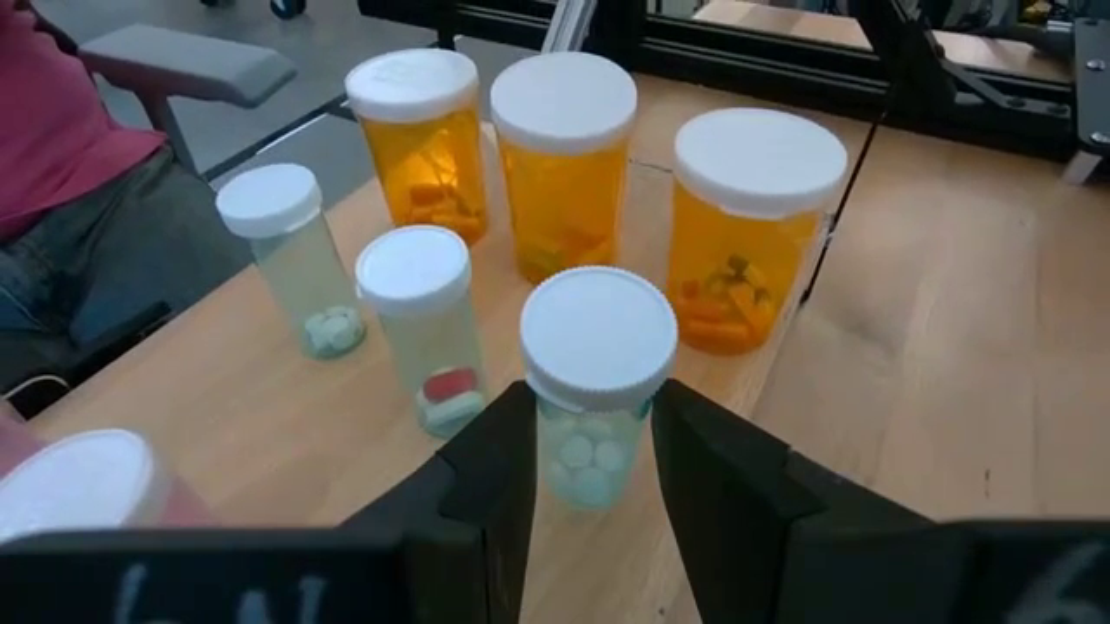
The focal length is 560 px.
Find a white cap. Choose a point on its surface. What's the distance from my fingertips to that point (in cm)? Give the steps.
Where the fingertips would meet: at (611, 404), depth ≈ 10.9 cm
White cap: at (599, 326), depth ≈ 9.4 cm
Ahead = object depth - fingertip depth = 9.4 - 10.9 = -1.5 cm
Right of the fingertips ≈ -0.4 cm
Down from the fingertips ≈ -1.6 cm
Straight-line distance = √(ahead² + right² + down²) = √((-1.5)² + (-0.4)² + (-1.6)²) = 2.2 cm
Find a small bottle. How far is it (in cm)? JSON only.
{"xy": [267, 201], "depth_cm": 15.2}
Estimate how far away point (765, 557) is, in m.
0.067
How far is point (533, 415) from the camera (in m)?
0.089
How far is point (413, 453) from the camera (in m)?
0.166
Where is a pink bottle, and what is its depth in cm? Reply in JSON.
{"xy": [94, 482], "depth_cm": 9.3}
